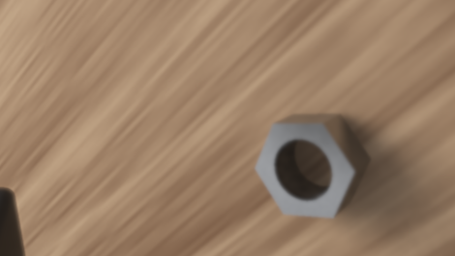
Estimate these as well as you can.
the nut at [289, 176] forward offset from the gripper tips along the gripper's axis: 1 in
point [439, 147] lateral side vs the fingertips: right
point [15, 180] from gripper fingertips: 4 in
